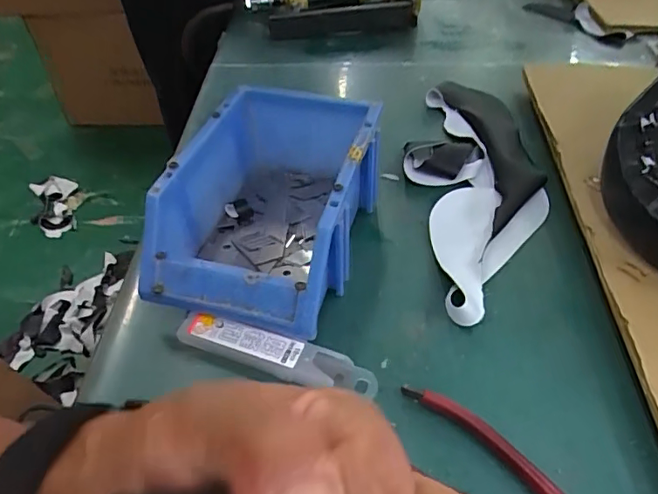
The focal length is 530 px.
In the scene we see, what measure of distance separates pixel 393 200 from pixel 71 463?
31.8 centimetres

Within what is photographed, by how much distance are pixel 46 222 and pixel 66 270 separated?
0.20 metres

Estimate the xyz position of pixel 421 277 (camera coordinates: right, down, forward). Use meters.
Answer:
(0.065, 0.021, 0.367)

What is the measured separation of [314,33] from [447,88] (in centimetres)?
22.1

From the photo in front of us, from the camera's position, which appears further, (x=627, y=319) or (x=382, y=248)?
(x=382, y=248)

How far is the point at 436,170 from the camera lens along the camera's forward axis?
1.440 feet

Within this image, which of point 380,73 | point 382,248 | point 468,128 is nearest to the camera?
point 382,248

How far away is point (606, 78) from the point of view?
1.659 feet

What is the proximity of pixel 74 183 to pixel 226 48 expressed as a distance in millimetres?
1147

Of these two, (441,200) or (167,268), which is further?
(441,200)

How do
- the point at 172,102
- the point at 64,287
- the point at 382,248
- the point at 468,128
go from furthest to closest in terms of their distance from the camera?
the point at 64,287 → the point at 172,102 → the point at 468,128 → the point at 382,248

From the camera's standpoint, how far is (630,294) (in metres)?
0.34

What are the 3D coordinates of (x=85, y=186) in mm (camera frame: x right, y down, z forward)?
(-728, -182, 1573)

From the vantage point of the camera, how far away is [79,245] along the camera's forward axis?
1.42 m

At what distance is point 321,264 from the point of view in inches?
11.93

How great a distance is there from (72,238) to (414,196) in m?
1.28

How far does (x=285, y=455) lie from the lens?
0.344 feet

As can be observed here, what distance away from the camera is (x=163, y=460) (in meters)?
0.13

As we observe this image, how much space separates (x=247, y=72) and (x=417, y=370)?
426 millimetres

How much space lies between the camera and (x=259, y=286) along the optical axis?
319 millimetres

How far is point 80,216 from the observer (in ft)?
5.06

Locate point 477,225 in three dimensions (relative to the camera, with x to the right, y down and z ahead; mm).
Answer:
(113, -16, 400)

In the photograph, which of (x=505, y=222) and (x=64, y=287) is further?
(x=64, y=287)
